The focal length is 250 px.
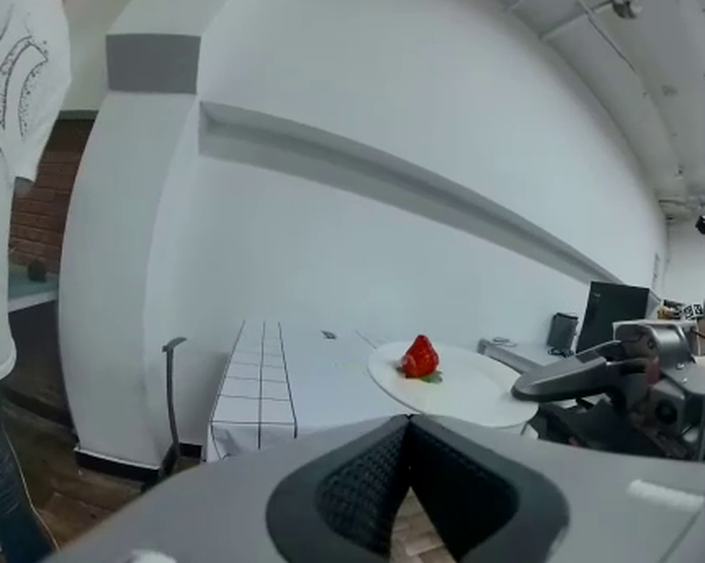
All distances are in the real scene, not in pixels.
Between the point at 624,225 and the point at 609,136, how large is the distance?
84.5 centimetres

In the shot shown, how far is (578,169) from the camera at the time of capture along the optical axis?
3.831ft

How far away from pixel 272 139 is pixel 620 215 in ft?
8.841

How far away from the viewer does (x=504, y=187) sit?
1012mm

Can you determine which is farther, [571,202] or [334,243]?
[571,202]

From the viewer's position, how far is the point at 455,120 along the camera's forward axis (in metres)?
0.928

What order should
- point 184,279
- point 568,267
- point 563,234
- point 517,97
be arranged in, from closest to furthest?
1. point 184,279
2. point 517,97
3. point 563,234
4. point 568,267

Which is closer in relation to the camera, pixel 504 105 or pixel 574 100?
pixel 504 105

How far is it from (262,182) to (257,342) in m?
0.586

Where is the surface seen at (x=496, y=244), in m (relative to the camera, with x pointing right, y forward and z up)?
(0.767, 1.179, 0.213)

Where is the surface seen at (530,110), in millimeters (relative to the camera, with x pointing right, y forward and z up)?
(964, 1039, 1036)

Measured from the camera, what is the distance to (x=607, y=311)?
2.642ft

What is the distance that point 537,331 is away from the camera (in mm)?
1319

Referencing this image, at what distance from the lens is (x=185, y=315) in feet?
2.903

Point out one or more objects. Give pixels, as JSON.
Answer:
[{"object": "strawberry", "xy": [421, 355]}, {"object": "plate", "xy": [465, 380]}]

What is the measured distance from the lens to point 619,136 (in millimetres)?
1325

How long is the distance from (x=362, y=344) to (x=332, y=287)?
273 millimetres

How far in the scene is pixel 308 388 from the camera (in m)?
0.465
